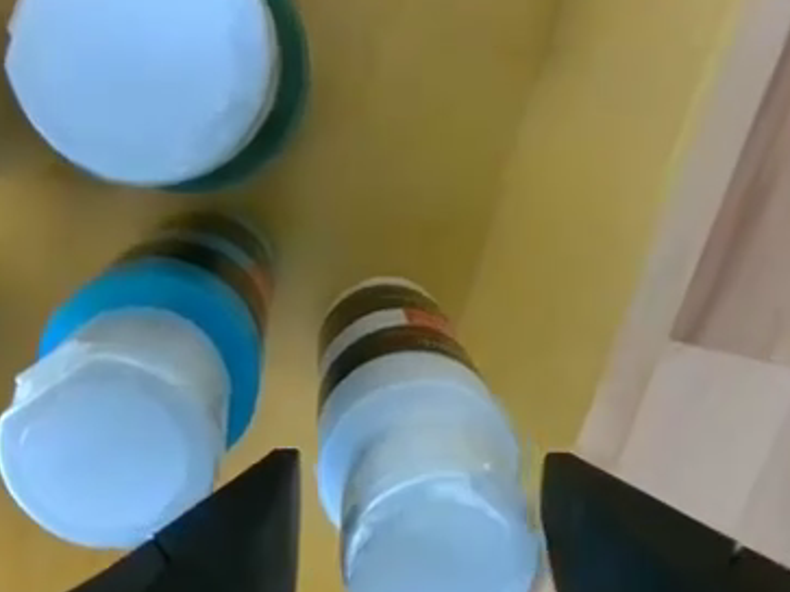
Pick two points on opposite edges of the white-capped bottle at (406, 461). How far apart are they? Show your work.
Real size ≈ 3.0 cm
Opposite edges: (319, 481), (517, 438)
Size in the image = √((517 − 319)² + (481 − 438)²) = 203 px
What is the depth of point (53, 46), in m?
0.071
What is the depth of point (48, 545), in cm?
20.5
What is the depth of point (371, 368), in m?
0.114
